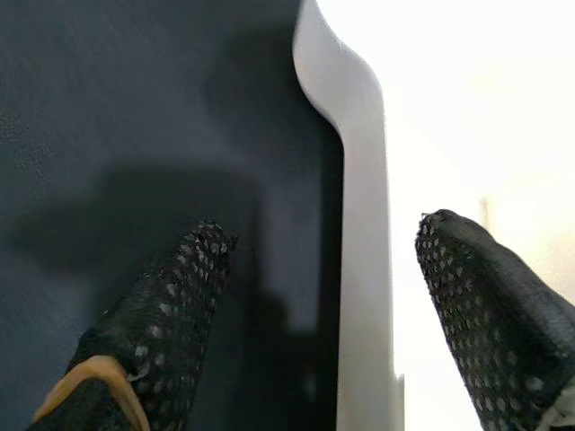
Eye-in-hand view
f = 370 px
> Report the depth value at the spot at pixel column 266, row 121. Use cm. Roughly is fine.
About 16 centimetres
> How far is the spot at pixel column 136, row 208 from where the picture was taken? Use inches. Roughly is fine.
About 5 inches
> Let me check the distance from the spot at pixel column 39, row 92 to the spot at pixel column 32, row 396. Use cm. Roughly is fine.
About 10 centimetres
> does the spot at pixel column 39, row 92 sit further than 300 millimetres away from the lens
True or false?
False
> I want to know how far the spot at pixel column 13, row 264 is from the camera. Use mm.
About 119 millimetres
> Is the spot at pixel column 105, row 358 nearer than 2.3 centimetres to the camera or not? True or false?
False
